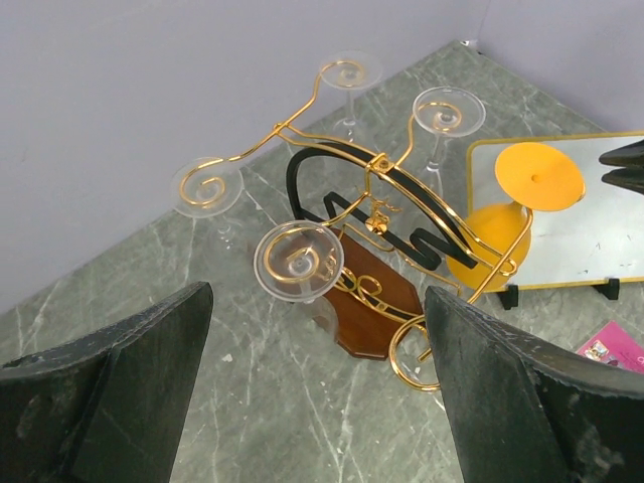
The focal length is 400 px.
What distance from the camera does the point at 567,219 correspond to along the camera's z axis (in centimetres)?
55.0

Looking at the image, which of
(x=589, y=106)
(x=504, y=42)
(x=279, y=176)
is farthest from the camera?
(x=504, y=42)

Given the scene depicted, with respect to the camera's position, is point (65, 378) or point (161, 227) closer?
point (65, 378)

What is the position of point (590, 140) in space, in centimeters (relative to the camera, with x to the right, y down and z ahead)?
(37.3, -14.4, 53.9)

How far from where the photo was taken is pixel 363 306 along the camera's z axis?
56.0cm

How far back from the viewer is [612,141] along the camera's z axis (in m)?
0.54

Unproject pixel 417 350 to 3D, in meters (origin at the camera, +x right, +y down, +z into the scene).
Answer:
(0.133, 0.147, 0.544)

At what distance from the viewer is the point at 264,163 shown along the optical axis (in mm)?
712

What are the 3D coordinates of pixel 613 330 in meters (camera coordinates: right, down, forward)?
(0.409, 0.121, 0.545)

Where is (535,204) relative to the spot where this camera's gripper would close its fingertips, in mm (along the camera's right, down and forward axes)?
(180, -52, 181)

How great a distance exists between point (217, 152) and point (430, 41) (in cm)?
51.3

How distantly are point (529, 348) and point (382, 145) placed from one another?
67.6 cm

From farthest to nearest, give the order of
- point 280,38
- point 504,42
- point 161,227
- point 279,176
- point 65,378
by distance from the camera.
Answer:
1. point 504,42
2. point 279,176
3. point 161,227
4. point 280,38
5. point 65,378

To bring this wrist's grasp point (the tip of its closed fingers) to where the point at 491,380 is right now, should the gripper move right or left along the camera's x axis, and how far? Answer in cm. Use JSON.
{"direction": "right", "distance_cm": 3.8}

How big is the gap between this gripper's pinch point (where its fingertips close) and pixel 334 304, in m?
0.42

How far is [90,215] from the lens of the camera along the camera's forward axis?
0.57 meters

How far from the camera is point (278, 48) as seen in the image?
1.906 ft

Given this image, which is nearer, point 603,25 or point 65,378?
point 65,378

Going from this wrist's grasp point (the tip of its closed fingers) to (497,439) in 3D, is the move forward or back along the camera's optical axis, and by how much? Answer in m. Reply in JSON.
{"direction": "back", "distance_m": 0.062}

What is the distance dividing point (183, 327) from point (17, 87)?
0.43m

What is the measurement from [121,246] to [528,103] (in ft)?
2.63

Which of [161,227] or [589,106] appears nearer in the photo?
[161,227]

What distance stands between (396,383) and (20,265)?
0.55m

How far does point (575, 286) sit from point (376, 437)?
1.209ft

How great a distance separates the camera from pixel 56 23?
1.265ft

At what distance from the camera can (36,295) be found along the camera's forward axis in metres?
0.60

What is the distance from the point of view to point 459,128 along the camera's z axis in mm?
379
